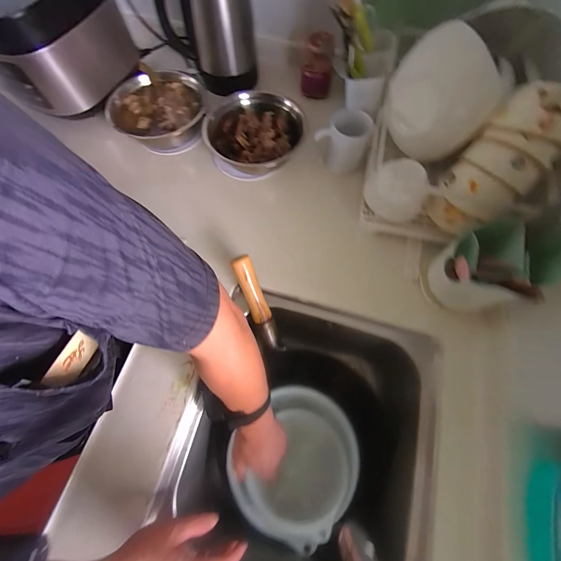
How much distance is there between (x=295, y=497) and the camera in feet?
1.619

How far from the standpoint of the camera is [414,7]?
581 mm

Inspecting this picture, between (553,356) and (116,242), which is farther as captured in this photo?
(553,356)

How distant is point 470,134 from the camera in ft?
1.418

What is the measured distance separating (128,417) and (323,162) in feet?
1.939

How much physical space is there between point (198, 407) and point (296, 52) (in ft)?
2.882

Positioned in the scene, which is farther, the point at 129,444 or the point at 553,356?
the point at 129,444

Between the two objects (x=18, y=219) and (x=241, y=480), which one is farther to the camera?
(x=241, y=480)

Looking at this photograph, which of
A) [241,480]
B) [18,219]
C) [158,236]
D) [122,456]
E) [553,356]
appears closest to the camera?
[18,219]

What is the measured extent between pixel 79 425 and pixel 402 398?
520mm

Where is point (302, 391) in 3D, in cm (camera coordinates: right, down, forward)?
(4.5, 22.9, 54.8)

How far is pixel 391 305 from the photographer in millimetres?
562

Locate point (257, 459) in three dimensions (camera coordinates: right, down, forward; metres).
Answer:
(-0.040, 0.311, 0.461)

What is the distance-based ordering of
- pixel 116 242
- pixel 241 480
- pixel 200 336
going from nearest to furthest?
pixel 116 242
pixel 200 336
pixel 241 480

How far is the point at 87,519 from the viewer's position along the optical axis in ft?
1.280

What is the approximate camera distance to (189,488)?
43.7cm

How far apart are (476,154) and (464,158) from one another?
0.017 meters

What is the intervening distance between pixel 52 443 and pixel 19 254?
0.260m

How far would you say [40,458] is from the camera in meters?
0.278

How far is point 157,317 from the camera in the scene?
21.9cm

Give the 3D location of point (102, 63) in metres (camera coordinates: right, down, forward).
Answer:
(-0.453, -0.551, 0.675)

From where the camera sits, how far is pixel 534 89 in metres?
0.357

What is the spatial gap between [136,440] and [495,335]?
1.929 ft
